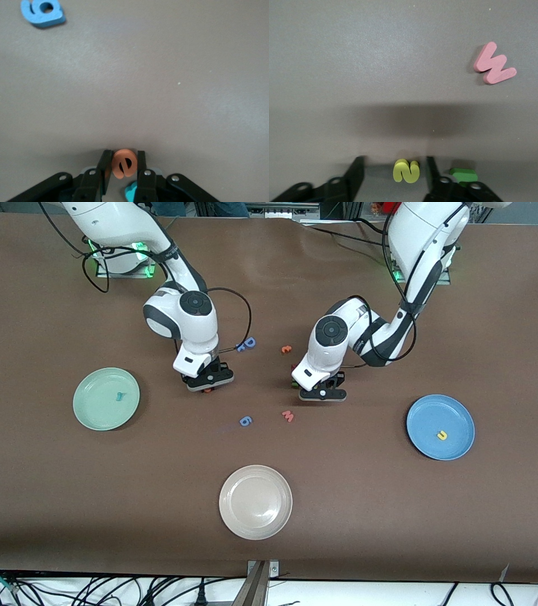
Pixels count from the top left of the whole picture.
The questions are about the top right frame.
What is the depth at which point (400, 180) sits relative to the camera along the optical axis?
0.153 metres

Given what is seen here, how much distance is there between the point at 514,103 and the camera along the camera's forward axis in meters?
0.146

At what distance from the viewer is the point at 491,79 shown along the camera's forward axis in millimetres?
136

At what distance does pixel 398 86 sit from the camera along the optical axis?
146 millimetres

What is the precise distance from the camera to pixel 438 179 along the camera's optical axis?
0.115 m

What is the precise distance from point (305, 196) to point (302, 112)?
79 millimetres

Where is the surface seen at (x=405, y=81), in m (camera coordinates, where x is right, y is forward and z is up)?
(0.001, 0.145, 0.019)

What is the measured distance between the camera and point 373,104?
0.488 ft

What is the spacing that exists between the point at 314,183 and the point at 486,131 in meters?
0.174

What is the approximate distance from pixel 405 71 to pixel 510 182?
14.7cm

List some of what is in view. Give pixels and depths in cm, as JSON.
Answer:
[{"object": "green letter", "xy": [463, 174], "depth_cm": 14.7}]

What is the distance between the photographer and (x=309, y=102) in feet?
0.491

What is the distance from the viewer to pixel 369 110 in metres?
0.149

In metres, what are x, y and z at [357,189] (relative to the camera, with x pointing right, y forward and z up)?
(-0.041, 0.139, -0.075)

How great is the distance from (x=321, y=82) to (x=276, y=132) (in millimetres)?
67
